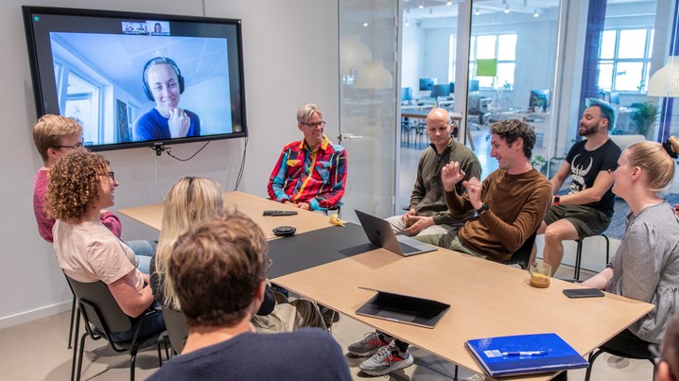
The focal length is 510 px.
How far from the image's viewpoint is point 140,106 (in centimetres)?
382

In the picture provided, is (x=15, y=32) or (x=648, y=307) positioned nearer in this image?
(x=648, y=307)

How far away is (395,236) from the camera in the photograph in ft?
8.06

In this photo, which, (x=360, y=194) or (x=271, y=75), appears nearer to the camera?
(x=271, y=75)

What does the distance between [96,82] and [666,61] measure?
13.5 ft

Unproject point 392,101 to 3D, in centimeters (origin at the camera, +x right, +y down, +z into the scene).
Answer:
(57, -95, 540)

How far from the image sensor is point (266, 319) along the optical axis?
82.0 inches

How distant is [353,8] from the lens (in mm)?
5008

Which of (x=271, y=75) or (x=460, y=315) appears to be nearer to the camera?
(x=460, y=315)

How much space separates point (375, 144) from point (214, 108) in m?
1.91

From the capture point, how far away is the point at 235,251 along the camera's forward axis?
1.08 m

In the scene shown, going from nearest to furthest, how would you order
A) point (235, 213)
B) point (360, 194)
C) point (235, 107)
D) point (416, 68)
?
point (235, 213) < point (235, 107) < point (360, 194) < point (416, 68)

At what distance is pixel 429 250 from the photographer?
2.54 meters

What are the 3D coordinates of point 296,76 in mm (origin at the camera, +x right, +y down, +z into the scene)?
(-405, -1078, 4766)

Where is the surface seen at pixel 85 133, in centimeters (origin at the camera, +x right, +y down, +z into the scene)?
(-178, -40, 355)

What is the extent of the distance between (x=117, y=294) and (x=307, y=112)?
6.85ft

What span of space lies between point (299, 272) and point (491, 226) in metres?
1.01

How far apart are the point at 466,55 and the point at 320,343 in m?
4.27

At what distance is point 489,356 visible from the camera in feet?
4.94

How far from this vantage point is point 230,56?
13.9 feet

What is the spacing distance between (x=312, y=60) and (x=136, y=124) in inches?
71.7

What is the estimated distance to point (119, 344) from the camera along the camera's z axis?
2.32 m

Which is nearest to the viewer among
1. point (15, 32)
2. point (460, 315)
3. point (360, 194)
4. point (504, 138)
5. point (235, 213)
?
point (235, 213)
